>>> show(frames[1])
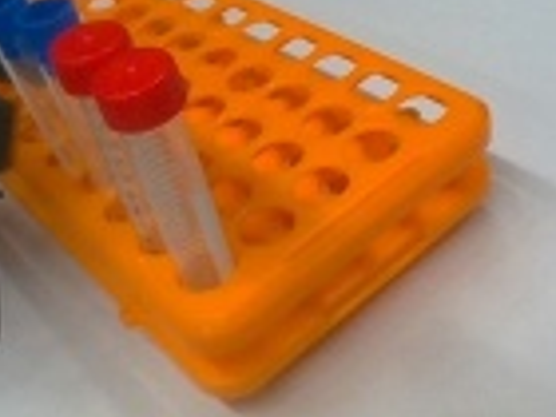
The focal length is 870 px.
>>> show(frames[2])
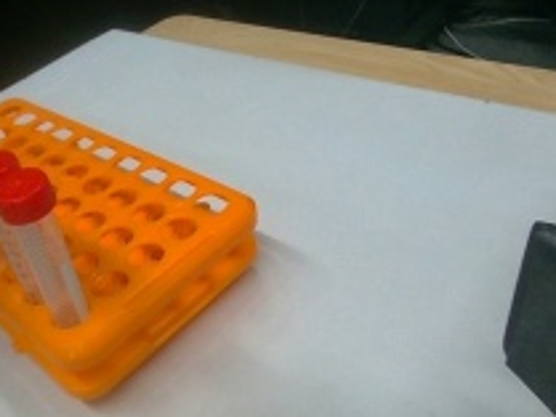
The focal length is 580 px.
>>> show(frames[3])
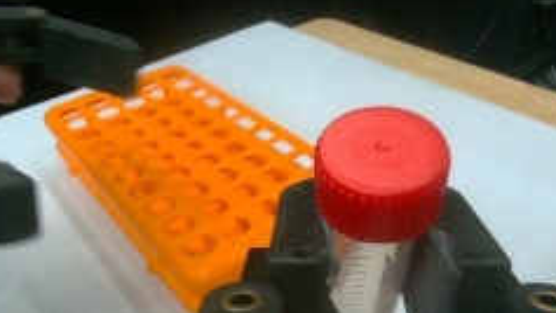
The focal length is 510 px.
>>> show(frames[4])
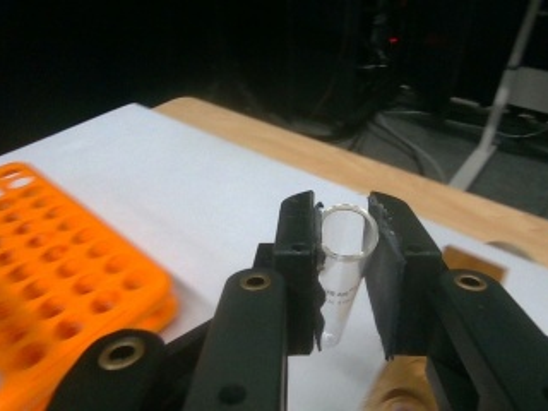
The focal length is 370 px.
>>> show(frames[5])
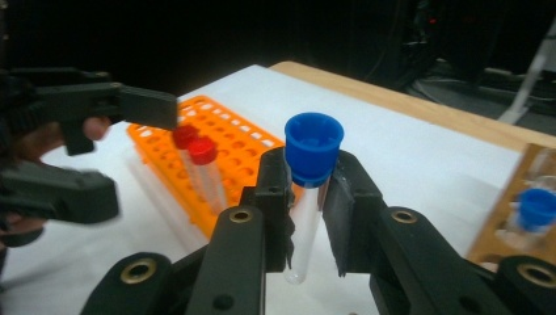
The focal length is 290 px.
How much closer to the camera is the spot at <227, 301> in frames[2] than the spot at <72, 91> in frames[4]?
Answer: 80.9cm
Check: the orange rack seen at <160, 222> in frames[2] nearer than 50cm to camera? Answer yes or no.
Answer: Yes
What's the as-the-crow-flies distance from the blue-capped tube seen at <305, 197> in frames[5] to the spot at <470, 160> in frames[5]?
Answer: 34.1cm
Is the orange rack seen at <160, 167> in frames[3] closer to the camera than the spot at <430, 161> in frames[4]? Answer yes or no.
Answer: Yes
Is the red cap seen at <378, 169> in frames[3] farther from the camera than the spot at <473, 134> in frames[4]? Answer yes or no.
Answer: No
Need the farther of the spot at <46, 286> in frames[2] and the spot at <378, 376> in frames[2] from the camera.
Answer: The spot at <378, 376> in frames[2]
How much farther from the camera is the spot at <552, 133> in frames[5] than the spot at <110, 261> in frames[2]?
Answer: 103.6cm
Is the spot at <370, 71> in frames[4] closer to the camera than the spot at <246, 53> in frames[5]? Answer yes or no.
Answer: No
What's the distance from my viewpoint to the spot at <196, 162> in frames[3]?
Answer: 34.2cm
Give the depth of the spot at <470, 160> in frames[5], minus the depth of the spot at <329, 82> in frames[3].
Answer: -18.5cm
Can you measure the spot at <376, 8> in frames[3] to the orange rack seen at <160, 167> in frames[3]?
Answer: 144.3cm
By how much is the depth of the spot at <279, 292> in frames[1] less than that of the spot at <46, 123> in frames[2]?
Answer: 13.5cm
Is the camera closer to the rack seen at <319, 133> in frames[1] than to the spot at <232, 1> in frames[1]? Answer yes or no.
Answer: Yes
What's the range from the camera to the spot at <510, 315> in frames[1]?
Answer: 27.5cm
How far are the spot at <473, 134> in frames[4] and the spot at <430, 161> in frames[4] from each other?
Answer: 35.9cm
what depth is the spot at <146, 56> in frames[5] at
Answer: 99.4cm
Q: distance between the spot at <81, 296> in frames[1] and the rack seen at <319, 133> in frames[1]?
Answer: 10.9cm
